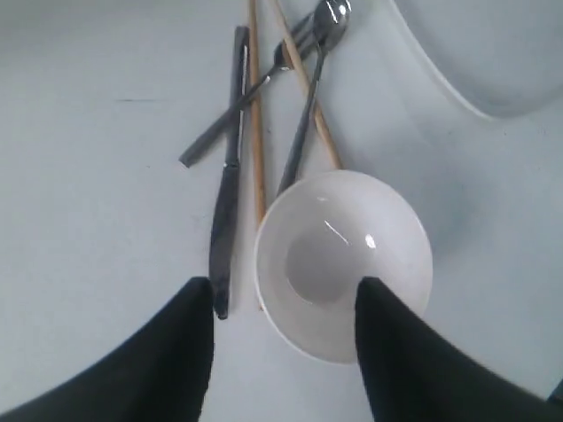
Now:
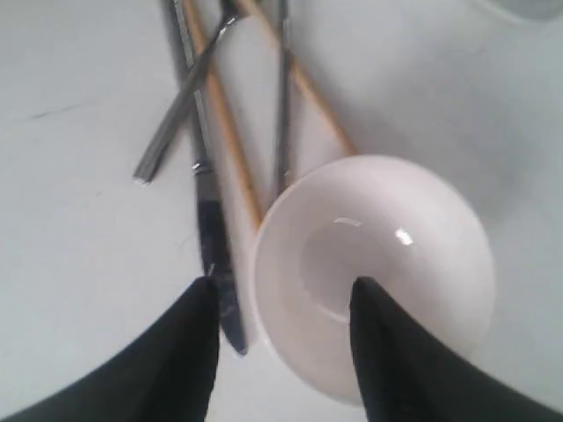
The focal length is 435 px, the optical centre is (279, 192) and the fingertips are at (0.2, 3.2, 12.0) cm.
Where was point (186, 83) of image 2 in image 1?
[236, 104]
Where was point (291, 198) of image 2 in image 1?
[289, 197]
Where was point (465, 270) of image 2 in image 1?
[412, 273]
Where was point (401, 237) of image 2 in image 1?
[368, 241]
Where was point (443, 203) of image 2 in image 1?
[403, 214]
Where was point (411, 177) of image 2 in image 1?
[383, 192]
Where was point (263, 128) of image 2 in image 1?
[283, 146]
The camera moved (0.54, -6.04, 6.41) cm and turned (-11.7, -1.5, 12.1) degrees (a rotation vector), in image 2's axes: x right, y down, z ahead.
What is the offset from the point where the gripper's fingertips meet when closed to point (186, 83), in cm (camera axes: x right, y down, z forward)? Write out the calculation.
Same point in image 1: (236, 104)
Lens distortion: small
Corrected for the turn = (236, 104) rotated by (11.7, 1.5, -12.1) degrees = (217, 18)
Parallax in y = 18 - 83 = -65 px
Pixels from centre = 18 - 192 = -174 px
Depth = (focal length × move down - pixels from centre × move ahead) / parallax = (435 × (-6.04) - (-174) × 6.41) / (-65) = (-2627.4 - (-1115.34)) / (-65) = -1512.06 / (-65) = 23.3 cm
Right of the camera = (x - centre x) × depth / focal length = (186 - 279) × 23.3 / 435 = -5.0 cm
Down from the camera = (y - centre y) × depth / focal length = (83 - 192) × 23.3 / 435 = -5.8 cm
From the fingertips = (right, down, depth) - fingertips = (-5.0, -5.8, 23.3) - (0.2, 3.2, 12.0) = (-5.2, -9.0, 11.3) cm
Between the fingers? no
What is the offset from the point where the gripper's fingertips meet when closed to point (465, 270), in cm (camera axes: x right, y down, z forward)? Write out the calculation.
Same point in image 1: (412, 273)
Lens distortion: small
Corrected for the turn = (412, 273) rotated by (11.7, 1.5, -12.1) degrees = (428, 154)
Parallax in y = 154 - 270 = -116 px
Pixels from centre = 154 - 192 = -38 px
Depth = (focal length × move down - pixels from centre × move ahead) / parallax = (435 × (-6.04) - (-38) × 6.41) / (-116) = (-2627.4 - (-243.58)) / (-116) = -2383.82 / (-116) = 20.6 cm
Right of the camera = (x - centre x) × depth / focal length = (465 - 279) × 20.6 / 435 = 8.8 cm
Down from the camera = (y - centre y) × depth / focal length = (270 - 192) × 20.6 / 435 = 3.7 cm
From the fingertips = (right, down, depth) - fingertips = (8.8, 3.7, 20.6) - (0.2, 3.2, 12.0) = (8.6, 0.5, 8.6) cm
Between the fingers? no
